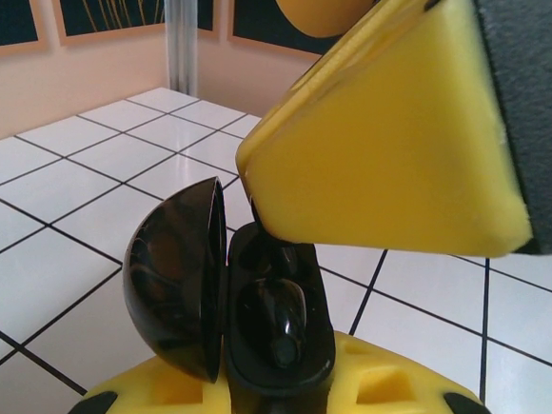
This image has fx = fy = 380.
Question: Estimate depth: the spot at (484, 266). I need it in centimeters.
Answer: 39 cm

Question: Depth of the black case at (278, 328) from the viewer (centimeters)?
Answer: 6 cm

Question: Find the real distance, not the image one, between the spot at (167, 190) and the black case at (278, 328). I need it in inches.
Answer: 16 in

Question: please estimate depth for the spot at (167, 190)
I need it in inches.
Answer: 17 in

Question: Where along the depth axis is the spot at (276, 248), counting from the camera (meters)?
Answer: 0.08 m

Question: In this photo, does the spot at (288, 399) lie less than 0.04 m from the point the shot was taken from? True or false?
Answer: false

